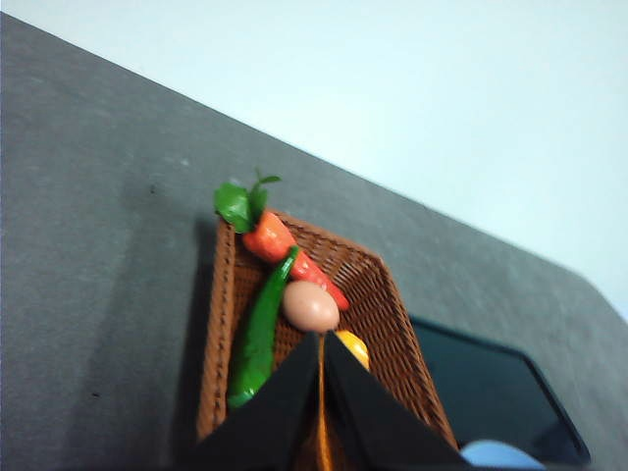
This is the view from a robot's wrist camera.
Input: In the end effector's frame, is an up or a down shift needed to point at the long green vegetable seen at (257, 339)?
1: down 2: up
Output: 1: down
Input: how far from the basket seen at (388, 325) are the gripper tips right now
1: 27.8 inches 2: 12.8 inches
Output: 2: 12.8 inches
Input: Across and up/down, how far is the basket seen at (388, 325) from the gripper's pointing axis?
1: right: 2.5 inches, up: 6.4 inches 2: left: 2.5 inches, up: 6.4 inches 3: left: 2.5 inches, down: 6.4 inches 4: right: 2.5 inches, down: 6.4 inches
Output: 4: right: 2.5 inches, down: 6.4 inches
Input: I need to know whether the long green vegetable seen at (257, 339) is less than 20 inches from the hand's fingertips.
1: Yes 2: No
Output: 1: Yes
